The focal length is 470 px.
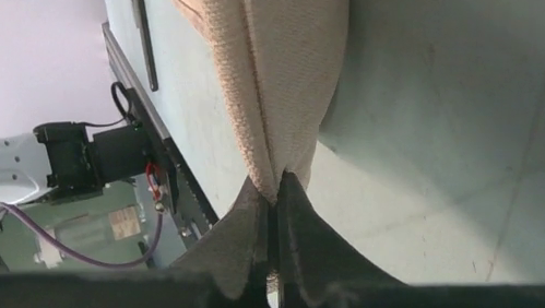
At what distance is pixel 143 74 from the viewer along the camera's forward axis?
0.541m

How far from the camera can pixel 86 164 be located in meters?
0.535

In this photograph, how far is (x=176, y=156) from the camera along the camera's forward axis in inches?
19.57

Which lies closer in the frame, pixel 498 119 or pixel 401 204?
pixel 498 119

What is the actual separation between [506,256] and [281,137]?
65 mm

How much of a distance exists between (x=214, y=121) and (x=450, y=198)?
0.217m

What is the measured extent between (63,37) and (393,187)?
748mm

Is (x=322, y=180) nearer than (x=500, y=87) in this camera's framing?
No

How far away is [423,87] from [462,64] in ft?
0.054

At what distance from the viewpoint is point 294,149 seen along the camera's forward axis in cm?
13.7

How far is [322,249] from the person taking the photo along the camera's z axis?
0.086 m

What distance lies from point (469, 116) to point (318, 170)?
9.2cm

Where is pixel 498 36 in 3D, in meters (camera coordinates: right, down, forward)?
(0.051, -0.026, 0.103)

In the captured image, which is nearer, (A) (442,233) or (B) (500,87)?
(B) (500,87)

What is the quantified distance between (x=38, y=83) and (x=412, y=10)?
31.45 inches

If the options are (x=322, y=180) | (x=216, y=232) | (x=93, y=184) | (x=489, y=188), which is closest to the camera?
(x=216, y=232)

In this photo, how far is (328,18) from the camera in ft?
0.411

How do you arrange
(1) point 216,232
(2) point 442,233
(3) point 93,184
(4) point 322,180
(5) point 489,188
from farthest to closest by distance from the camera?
(3) point 93,184 → (4) point 322,180 → (2) point 442,233 → (5) point 489,188 → (1) point 216,232

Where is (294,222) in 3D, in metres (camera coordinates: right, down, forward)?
(0.005, 0.014, 0.100)

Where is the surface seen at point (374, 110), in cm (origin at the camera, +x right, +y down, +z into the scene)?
(3.3, -1.4, 15.4)

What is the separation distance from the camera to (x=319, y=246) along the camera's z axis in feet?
0.286

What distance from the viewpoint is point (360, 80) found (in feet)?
0.511

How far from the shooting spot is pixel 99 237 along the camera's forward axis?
92.2cm
